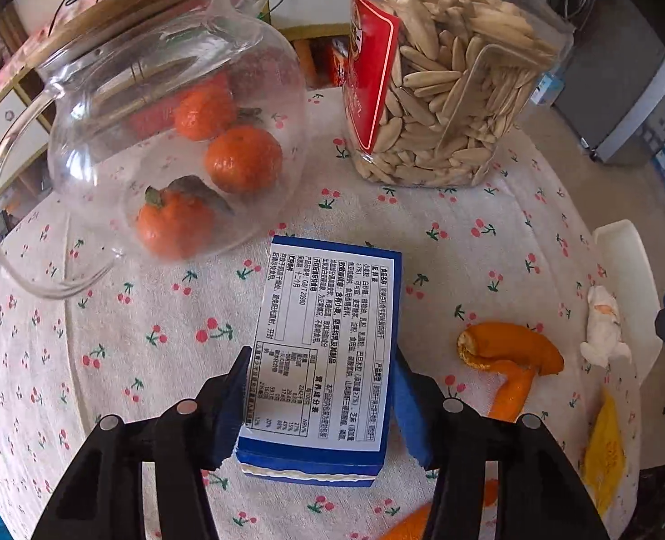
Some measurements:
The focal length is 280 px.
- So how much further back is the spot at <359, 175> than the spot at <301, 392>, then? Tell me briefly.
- 62 mm, approximately.
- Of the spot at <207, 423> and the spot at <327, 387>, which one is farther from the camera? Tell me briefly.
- The spot at <327, 387>.
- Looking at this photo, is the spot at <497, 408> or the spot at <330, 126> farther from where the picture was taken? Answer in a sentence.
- That would be the spot at <330, 126>.
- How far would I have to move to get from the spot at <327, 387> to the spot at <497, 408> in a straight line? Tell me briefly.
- Straight line: 89 mm.
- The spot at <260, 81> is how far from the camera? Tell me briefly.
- Around 93 mm.
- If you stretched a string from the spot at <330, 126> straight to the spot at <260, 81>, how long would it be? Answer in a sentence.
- I get 85 mm.
